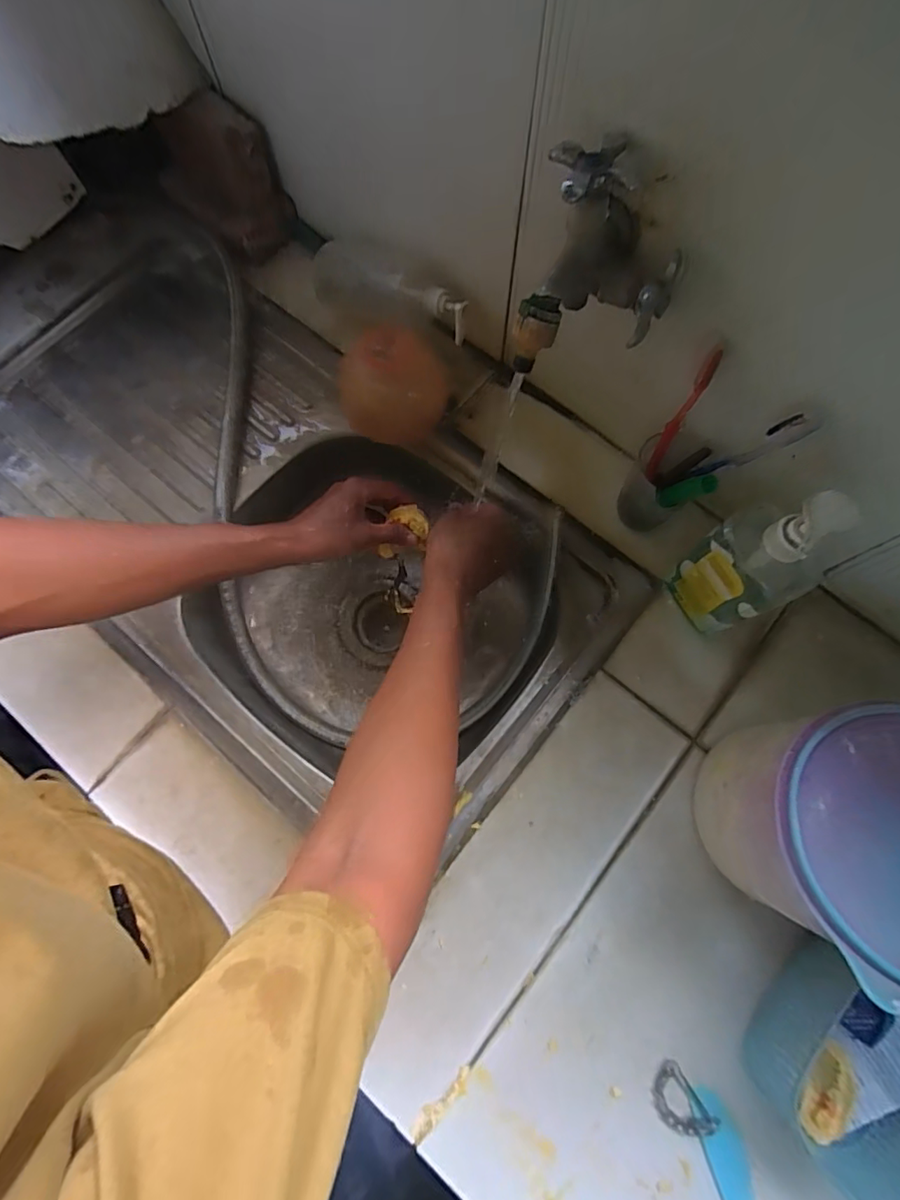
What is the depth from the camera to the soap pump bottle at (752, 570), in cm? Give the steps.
Edges: (669, 589), (858, 517)
Physical size across the view ~ 16.6 cm
Apparent size = sqrt((858 - 669)**2 + (589 - 517)**2) = 202 px
Focal length ~ 520 px
Depth = focal length * physical size / apparent size = 520 * 16.6 / 202 = 42.7 cm
